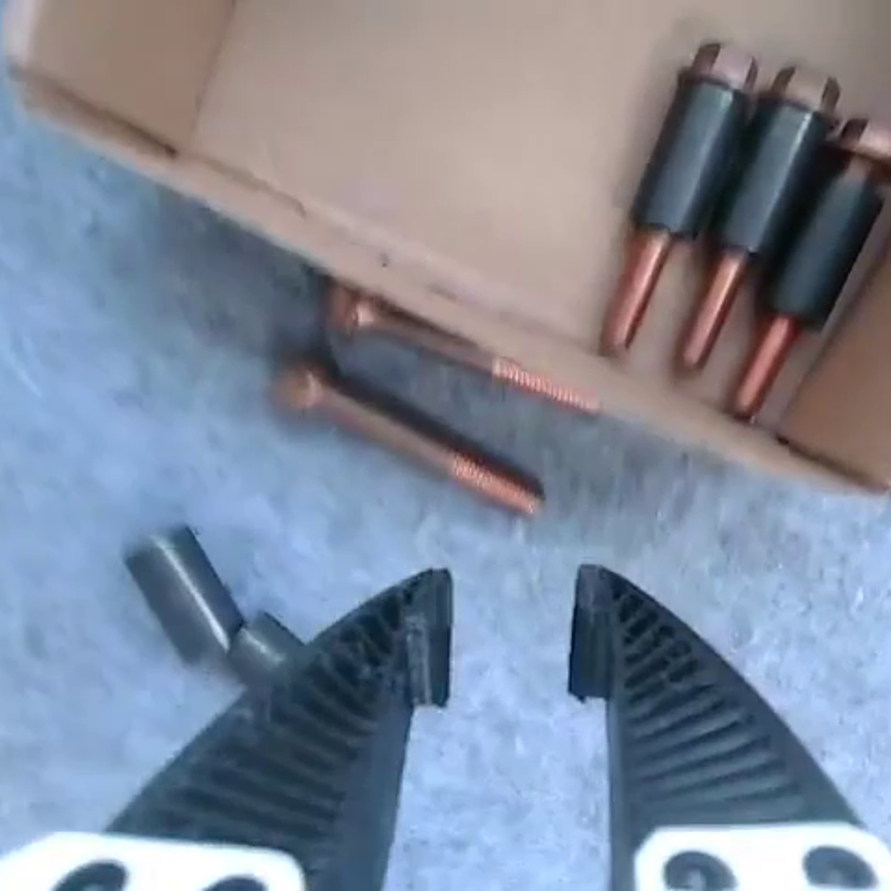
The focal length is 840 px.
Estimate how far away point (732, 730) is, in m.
0.093
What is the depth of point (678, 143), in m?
0.201
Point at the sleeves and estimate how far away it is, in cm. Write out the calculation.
Position in the image: (199, 602)
Edge pixels: (151, 537), (224, 656)
Size in pixels = √((224 − 151)² + (656 − 537)²) = 140 px
Actual size ≈ 3.7 cm
Depth = focal length × actual size / size in pixels = 840 × 3.7 / 140 = 22.2 cm
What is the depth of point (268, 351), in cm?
22.7
